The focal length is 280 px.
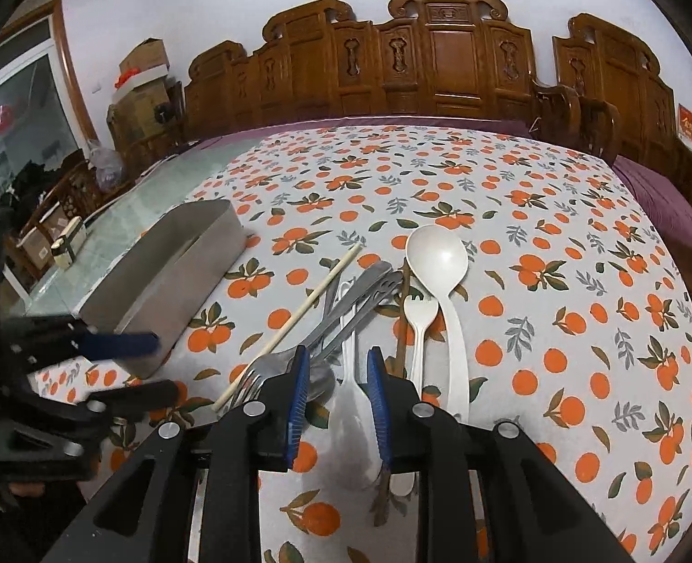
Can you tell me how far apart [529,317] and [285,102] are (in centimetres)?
153.3

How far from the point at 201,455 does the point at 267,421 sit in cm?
2.3

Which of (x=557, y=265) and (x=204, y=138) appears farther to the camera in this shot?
(x=204, y=138)

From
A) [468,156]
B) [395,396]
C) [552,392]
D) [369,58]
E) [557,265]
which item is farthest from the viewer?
[369,58]

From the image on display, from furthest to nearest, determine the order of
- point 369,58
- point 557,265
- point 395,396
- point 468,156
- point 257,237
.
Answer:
point 369,58 → point 468,156 → point 257,237 → point 557,265 → point 395,396

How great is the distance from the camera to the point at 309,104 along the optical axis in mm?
1225

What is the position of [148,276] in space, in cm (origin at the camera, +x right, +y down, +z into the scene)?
(-25.2, -0.7, 29.8)

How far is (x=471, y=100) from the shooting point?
917 mm

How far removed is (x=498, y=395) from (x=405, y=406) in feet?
0.362

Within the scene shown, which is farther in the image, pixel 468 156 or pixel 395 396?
pixel 468 156

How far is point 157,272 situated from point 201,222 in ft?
0.291

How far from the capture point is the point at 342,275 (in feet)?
0.827

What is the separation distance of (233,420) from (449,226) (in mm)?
270

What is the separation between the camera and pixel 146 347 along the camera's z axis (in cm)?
15.0

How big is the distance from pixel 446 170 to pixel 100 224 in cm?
88.9

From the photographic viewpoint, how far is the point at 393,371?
0.590 feet

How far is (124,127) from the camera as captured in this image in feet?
4.316

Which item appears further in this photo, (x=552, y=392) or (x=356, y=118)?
(x=356, y=118)

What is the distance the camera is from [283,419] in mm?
75

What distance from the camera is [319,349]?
0.202 meters

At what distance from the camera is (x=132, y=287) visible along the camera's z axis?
0.903ft

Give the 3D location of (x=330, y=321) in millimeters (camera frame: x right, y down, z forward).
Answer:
(-12, 31, 216)

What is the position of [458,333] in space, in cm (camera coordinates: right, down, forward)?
(7.1, 3.2, 16.6)
